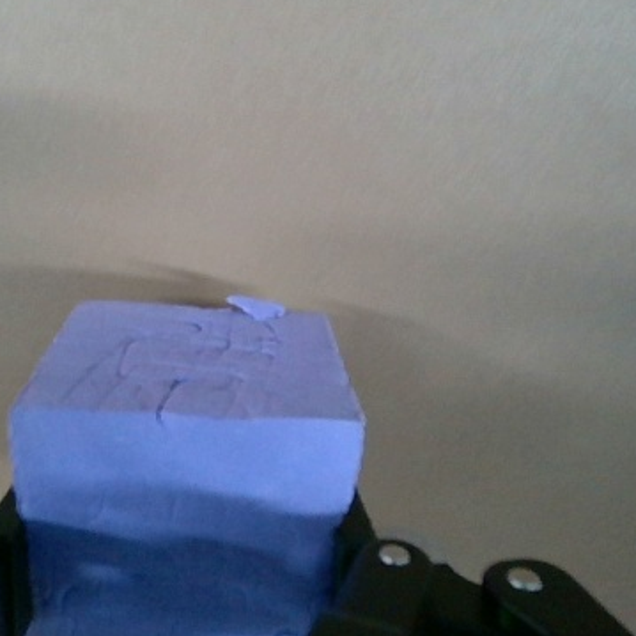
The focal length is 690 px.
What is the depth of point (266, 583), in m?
0.12
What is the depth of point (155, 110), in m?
0.20
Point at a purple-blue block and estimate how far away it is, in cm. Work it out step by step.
Location: (188, 438)
Edges: (15, 484), (355, 484)
Span in the image = 355 - 15 = 340 px
Actual span ≈ 6.0 cm
Distance = focal length * actual span / span in the image = 690 * 6.0 / 340 = 12.2 cm
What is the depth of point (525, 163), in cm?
20.2
